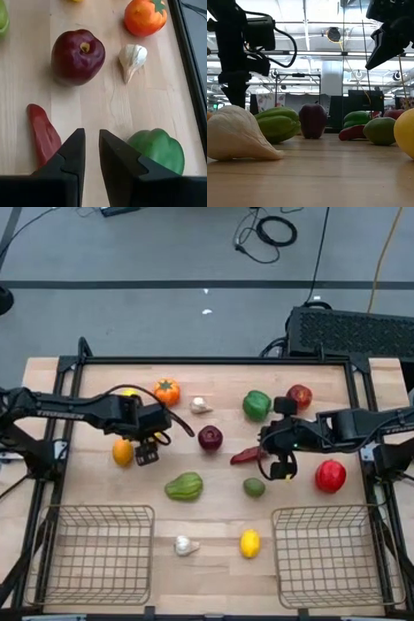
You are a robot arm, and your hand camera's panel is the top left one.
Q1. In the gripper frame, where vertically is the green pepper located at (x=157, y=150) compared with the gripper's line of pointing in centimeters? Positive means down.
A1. 8.3

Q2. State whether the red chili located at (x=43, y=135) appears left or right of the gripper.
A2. left

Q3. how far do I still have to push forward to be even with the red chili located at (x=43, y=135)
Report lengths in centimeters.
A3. 10.6

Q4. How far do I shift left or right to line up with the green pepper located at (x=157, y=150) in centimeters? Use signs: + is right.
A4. 9.3

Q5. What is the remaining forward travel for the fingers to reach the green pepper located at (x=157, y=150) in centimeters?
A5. 10.6

